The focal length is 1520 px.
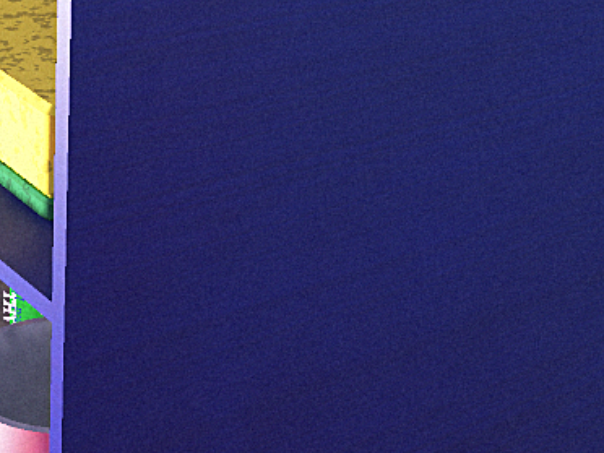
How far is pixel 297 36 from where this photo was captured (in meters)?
0.356

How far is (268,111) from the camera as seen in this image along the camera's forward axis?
1.179ft

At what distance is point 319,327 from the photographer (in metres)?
0.402

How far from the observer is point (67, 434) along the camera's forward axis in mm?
360

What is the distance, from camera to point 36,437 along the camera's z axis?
0.472 m

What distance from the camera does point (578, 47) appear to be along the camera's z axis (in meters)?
0.427

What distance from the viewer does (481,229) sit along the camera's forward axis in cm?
43.1
